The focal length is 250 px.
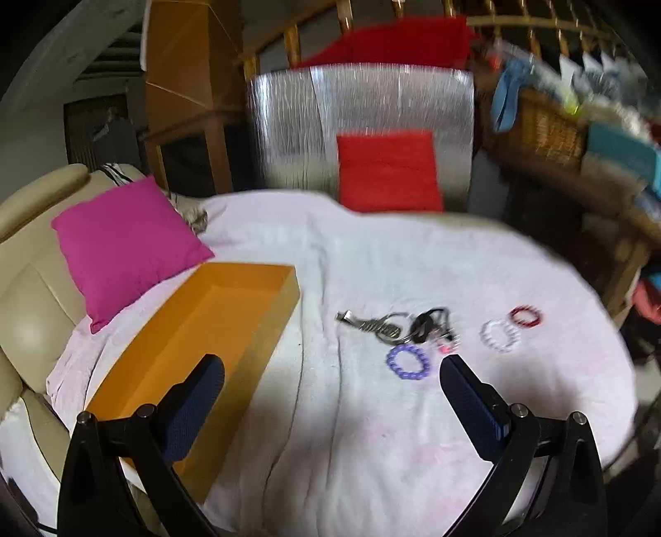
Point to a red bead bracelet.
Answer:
(526, 316)

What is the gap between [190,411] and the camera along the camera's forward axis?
7.2cm

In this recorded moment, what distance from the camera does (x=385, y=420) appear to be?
253mm

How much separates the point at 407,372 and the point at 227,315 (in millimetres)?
305

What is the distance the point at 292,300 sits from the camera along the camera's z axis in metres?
0.412

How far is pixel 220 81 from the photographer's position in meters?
0.741

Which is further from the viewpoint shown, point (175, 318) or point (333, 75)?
point (333, 75)

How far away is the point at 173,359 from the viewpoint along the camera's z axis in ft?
1.109

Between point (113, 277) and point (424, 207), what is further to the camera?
point (424, 207)

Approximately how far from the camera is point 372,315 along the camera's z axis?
395mm

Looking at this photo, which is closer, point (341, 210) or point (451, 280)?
point (451, 280)

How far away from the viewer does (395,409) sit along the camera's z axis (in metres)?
0.263

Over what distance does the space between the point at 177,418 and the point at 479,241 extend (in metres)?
0.690

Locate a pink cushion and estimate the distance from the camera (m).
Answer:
(124, 248), 0.464 m

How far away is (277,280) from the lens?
0.435 m

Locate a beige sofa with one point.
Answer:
[25,298]

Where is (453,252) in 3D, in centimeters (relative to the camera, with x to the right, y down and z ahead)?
(28.5, -7.2, 53.5)

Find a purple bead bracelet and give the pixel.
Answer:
[409, 362]

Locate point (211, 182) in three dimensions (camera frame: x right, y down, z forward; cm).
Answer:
(-51.4, -43.7, 95.0)

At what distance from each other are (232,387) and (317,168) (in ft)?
3.486

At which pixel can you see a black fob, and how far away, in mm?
(421, 330), 356 mm

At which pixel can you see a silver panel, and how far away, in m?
(289, 132), 0.994 m

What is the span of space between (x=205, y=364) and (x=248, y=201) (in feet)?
2.567
